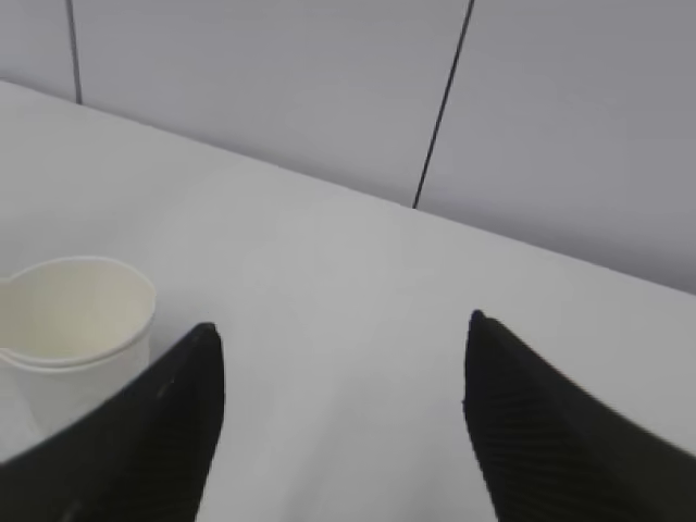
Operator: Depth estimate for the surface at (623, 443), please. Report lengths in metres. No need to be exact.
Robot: About 0.07 metres from the camera.
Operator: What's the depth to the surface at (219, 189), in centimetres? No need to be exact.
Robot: Its depth is about 53 centimetres.
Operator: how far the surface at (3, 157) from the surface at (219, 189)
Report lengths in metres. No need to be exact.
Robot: I'd say 0.20 metres.
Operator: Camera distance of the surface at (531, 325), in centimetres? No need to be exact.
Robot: The depth is 44 centimetres.
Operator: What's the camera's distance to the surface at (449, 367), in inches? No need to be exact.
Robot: The surface at (449, 367) sits about 15 inches away.
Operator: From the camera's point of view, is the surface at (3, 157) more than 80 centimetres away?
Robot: no
